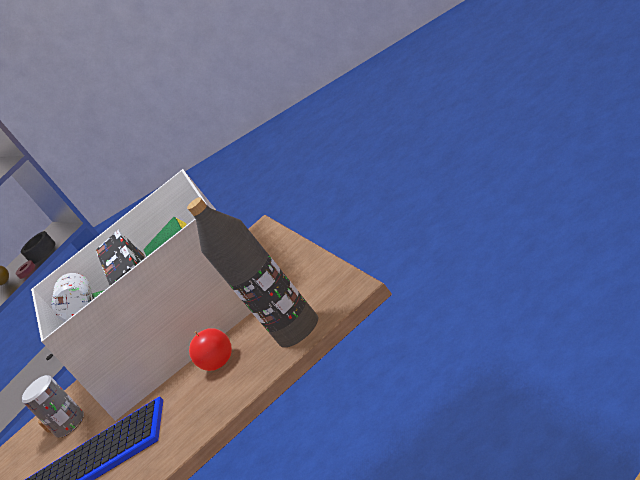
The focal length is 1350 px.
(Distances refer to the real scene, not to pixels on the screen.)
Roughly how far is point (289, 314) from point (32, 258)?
2.156m

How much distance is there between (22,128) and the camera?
6.123m

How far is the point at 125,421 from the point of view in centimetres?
254.2

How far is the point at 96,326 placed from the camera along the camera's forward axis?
254.7cm

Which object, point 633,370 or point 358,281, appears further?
point 633,370

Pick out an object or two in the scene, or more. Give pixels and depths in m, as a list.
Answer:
- jar [70, 295]: 2.653 m
- can [53, 406]: 2.665 m

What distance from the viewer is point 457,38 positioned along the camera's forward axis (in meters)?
5.404

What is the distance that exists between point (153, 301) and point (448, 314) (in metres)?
1.410

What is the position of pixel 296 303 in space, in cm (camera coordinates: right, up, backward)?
(-4.1, -11.2, -239.0)

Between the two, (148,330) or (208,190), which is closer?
(148,330)

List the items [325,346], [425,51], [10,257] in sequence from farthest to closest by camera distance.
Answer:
[10,257]
[425,51]
[325,346]

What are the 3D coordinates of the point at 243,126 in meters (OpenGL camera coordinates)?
(-0.342, 0.507, -6.054)

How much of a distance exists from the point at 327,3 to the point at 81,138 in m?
1.298

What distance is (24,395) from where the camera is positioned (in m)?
2.685

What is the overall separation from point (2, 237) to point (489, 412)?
367.8 centimetres

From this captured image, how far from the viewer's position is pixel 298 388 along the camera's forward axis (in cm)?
398.7

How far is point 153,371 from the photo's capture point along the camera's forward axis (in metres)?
2.603

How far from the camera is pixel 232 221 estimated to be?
233.1 centimetres
